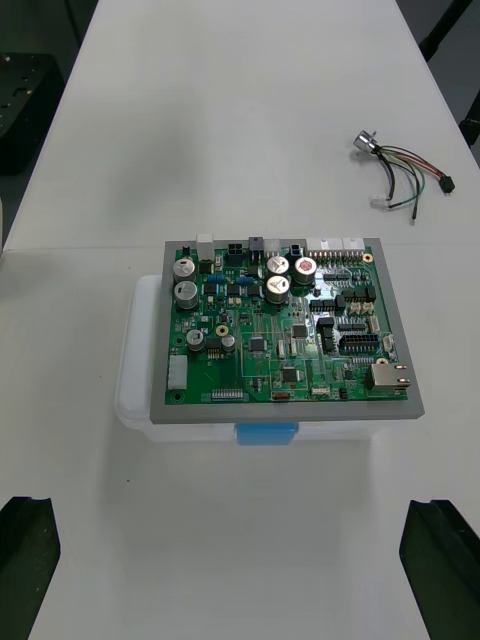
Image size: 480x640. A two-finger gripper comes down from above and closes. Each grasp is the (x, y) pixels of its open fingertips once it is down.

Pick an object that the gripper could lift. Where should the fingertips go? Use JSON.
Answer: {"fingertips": [[380, 355], [389, 407]]}

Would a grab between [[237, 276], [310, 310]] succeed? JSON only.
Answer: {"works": true}

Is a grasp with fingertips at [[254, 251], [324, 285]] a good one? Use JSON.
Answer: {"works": false, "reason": "blocked"}

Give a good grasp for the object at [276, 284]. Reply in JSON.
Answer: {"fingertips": [[279, 251], [281, 317]]}

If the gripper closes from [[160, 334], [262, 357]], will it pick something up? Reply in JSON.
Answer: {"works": true}

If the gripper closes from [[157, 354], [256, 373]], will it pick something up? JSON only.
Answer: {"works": false, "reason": "slips"}

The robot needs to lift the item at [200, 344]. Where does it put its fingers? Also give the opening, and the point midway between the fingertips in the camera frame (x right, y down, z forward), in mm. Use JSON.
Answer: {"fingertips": [[162, 337], [260, 353]], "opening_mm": 74, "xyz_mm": [-18, 18, 294]}

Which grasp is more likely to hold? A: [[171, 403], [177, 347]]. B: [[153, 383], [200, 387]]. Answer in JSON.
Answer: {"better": "B", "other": "blocked"}

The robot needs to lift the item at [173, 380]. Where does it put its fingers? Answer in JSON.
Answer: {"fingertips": [[154, 374], [202, 373]]}

